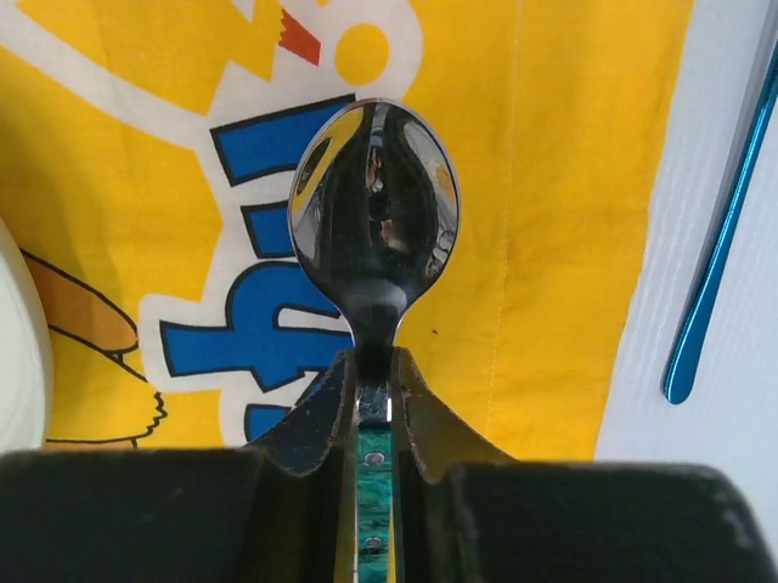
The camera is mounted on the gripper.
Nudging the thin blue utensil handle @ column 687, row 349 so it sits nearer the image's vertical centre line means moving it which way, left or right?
left
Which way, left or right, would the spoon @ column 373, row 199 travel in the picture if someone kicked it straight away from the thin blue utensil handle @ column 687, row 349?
left
